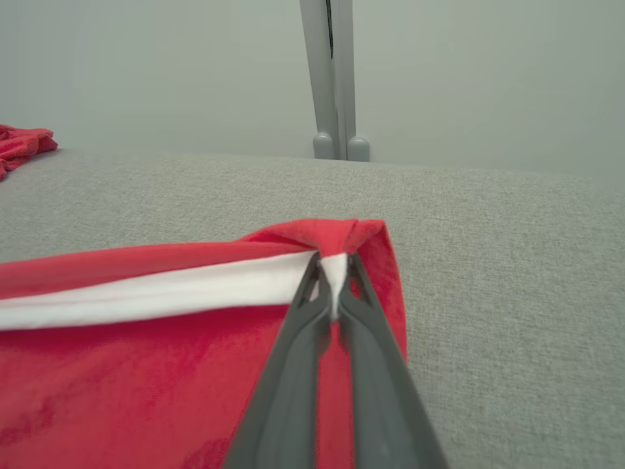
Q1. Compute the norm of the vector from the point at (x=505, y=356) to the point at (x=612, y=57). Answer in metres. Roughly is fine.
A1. Roughly 0.48 m in a straight line.

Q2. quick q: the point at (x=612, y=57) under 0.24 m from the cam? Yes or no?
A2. No.

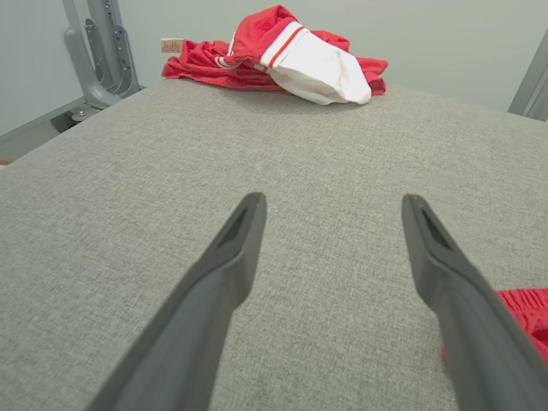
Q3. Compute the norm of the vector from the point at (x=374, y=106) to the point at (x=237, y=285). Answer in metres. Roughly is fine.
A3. Roughly 0.32 m in a straight line.

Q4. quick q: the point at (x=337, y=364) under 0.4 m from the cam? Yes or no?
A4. Yes.

